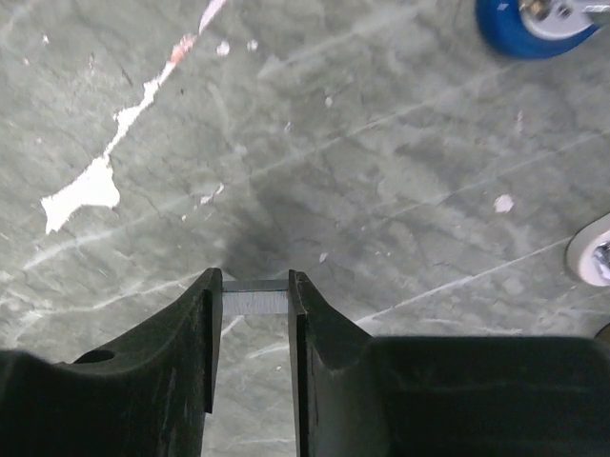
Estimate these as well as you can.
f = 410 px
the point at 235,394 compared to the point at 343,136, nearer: The point at 343,136
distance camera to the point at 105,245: 0.149 m
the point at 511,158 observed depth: 0.148 m
